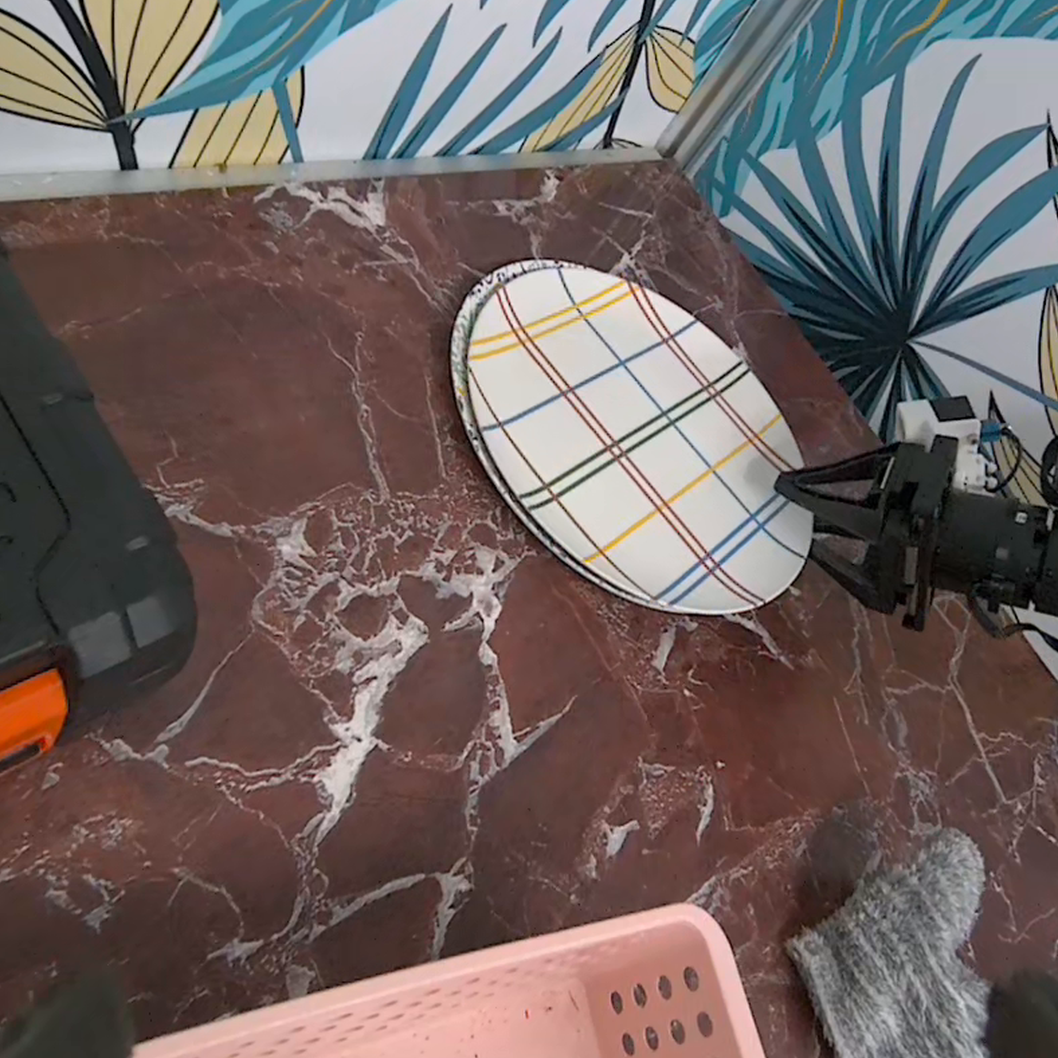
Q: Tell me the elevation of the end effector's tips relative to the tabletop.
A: 0.275 metres.
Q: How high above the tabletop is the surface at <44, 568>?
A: 0.079 metres.
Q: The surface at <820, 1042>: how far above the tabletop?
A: 0.000 metres.
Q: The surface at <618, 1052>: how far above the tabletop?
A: 0.016 metres.
